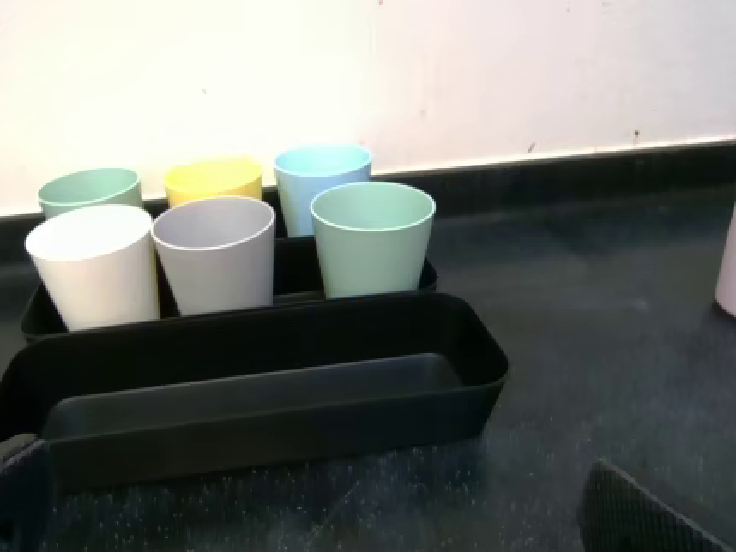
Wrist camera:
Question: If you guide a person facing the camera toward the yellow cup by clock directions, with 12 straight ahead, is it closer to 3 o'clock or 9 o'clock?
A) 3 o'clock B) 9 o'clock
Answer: A) 3 o'clock

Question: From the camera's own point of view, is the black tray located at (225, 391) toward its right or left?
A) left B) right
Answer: A) left

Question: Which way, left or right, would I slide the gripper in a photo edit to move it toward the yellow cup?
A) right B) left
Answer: B) left

